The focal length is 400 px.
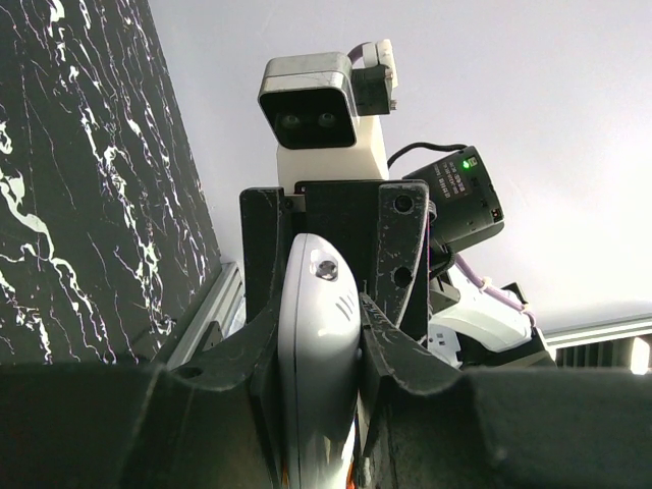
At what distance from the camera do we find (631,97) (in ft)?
2.252

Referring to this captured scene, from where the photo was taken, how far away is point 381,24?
0.651m

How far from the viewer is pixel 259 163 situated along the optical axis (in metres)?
0.712

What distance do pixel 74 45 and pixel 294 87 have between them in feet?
1.077

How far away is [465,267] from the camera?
1.300 ft

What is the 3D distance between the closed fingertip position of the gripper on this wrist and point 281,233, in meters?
0.052

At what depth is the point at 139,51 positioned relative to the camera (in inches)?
20.25

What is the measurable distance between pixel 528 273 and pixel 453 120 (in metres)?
0.346

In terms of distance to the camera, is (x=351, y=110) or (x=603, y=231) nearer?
(x=351, y=110)

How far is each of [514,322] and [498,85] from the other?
1.479 ft

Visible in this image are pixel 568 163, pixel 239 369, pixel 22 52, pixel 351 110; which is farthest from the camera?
pixel 568 163

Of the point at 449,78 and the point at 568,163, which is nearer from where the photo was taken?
the point at 449,78

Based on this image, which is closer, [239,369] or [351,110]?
[239,369]

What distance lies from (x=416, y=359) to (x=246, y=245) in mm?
125

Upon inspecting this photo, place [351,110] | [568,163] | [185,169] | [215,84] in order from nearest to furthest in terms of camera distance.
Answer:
[351,110]
[185,169]
[215,84]
[568,163]

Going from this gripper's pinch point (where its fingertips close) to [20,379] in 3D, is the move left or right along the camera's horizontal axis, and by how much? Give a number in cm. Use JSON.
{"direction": "left", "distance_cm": 2.4}

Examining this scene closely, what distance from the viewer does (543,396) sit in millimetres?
33

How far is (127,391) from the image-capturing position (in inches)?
1.29

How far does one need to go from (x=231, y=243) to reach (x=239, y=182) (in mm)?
122

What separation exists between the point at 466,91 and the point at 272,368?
0.716m

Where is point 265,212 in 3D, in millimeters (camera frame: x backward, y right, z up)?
(-191, -30, 17)

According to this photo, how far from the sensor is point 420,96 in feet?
2.254

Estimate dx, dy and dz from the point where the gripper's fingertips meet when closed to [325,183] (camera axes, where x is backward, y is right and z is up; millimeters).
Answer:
(-47, 1, 51)

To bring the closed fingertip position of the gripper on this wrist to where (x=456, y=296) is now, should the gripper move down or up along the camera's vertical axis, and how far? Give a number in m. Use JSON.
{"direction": "down", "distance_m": 0.024}

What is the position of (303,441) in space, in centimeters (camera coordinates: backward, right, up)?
(-9.3, -0.6, -4.6)

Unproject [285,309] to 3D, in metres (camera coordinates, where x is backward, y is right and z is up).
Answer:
(-0.091, -0.010, -0.014)

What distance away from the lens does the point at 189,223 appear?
1.934 ft
